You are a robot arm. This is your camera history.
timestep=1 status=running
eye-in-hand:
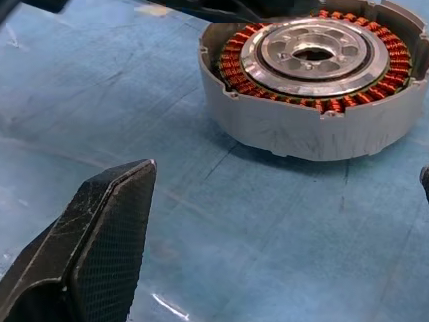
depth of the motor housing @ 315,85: 145 mm
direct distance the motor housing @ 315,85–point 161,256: 83 mm
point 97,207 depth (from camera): 73 mm
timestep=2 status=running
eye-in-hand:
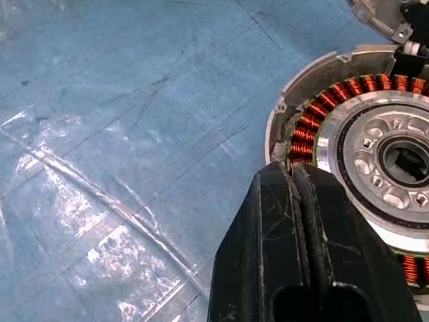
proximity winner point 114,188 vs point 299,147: point 299,147
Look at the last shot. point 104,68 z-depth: 193 mm
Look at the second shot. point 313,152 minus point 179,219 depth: -21 mm
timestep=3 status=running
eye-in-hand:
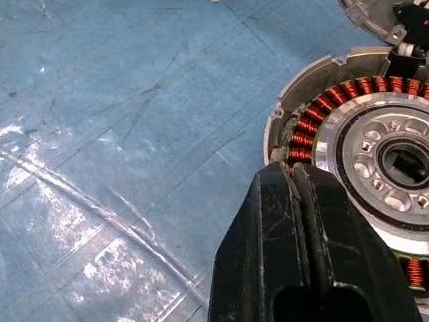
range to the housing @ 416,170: 131 mm
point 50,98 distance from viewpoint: 185 mm
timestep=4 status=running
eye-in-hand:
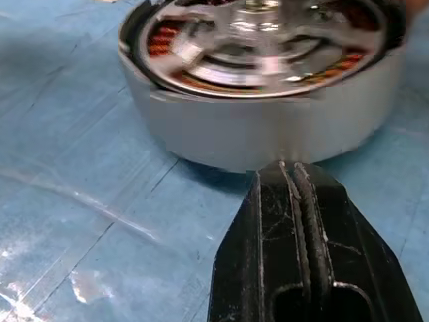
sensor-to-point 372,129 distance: 110 mm
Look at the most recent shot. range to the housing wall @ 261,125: 99 mm
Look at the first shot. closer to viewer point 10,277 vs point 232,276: point 10,277
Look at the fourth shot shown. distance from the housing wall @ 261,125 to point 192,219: 39 mm
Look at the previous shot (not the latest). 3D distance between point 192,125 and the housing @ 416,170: 91 mm
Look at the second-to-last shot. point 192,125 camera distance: 174 mm
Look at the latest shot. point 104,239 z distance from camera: 122 mm
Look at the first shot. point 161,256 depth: 140 mm
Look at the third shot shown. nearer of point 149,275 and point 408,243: point 408,243
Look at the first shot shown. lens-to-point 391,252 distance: 129 mm
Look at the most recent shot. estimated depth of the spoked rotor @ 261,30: 119 mm
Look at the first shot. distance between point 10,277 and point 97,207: 17 mm
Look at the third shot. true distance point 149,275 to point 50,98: 95 mm
